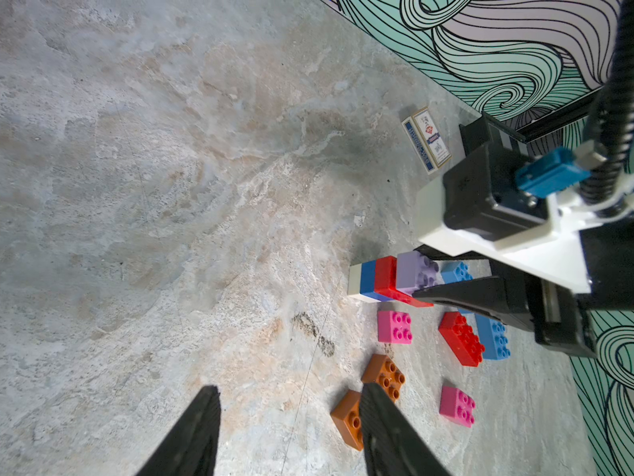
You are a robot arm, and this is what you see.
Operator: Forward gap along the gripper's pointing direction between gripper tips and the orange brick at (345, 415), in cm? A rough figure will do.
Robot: 9 cm
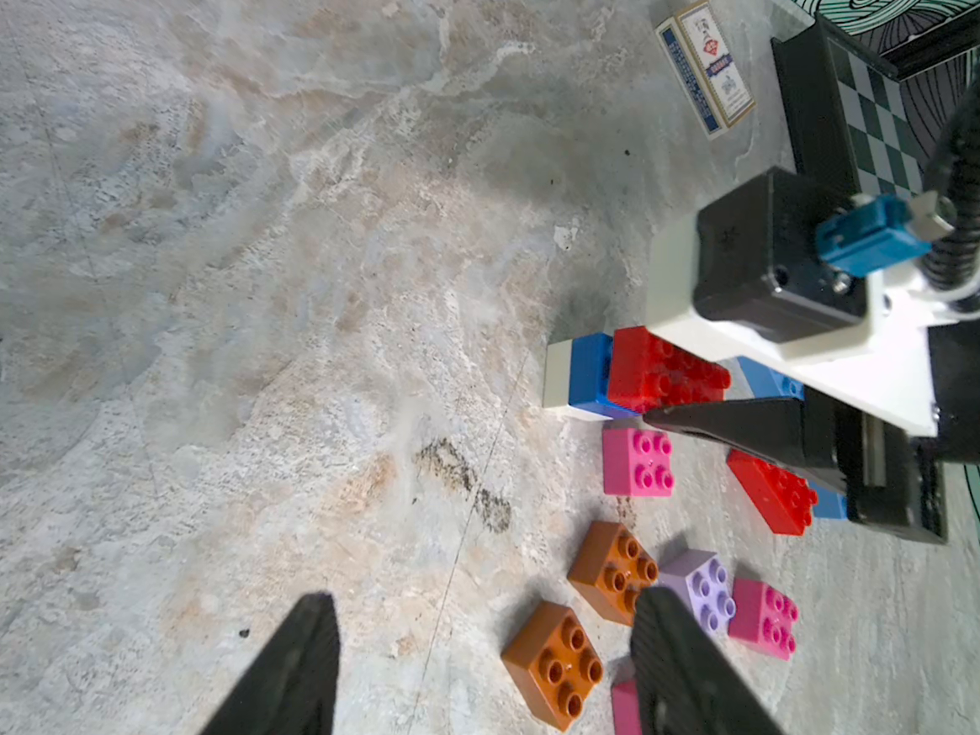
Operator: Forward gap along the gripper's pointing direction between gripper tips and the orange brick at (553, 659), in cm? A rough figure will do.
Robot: 8 cm
